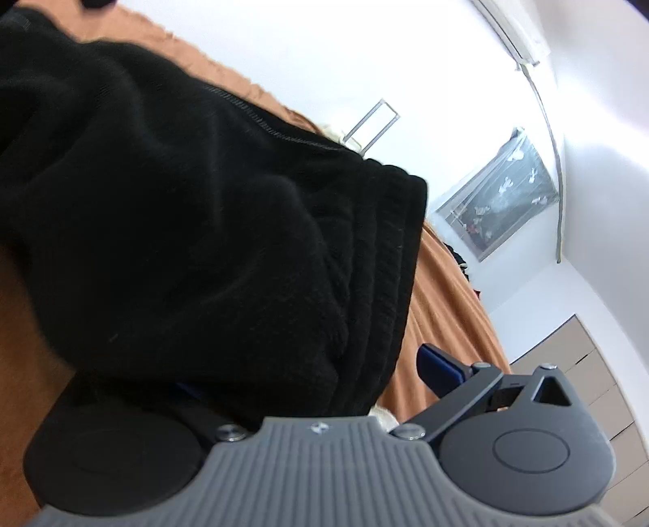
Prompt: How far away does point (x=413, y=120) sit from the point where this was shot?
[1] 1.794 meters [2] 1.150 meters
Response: [1] 1.794 meters

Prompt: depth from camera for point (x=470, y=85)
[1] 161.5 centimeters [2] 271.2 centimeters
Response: [1] 161.5 centimeters

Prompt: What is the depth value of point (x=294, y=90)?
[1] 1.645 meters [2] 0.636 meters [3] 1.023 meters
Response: [1] 1.645 meters

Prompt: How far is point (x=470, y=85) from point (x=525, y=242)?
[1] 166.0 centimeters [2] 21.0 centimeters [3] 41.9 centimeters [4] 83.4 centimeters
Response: [1] 166.0 centimeters

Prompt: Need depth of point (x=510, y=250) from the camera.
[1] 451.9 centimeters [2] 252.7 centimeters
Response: [2] 252.7 centimeters

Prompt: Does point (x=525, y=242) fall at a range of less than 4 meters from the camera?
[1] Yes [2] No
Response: [1] Yes

